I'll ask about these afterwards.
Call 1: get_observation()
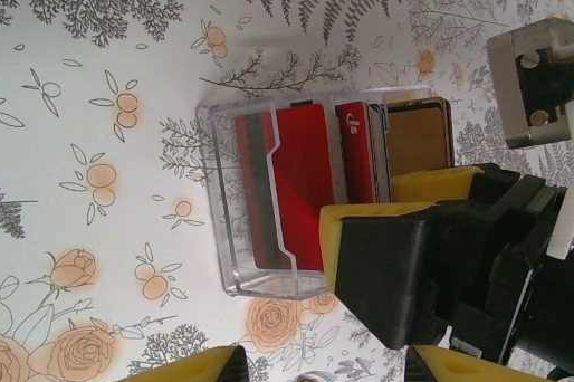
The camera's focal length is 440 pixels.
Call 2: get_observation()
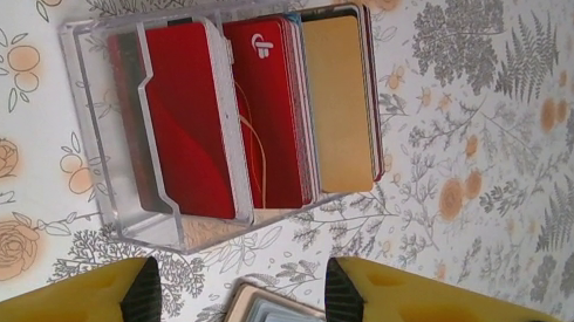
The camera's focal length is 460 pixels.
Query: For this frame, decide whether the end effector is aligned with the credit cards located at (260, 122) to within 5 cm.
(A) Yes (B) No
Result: (A) Yes
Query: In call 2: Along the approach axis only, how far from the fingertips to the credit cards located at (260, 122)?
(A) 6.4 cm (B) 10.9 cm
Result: (B) 10.9 cm
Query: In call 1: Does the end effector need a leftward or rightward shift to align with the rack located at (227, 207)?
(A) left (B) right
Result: (A) left
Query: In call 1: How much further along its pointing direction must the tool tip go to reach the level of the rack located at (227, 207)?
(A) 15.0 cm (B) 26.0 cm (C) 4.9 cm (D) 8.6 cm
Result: (A) 15.0 cm
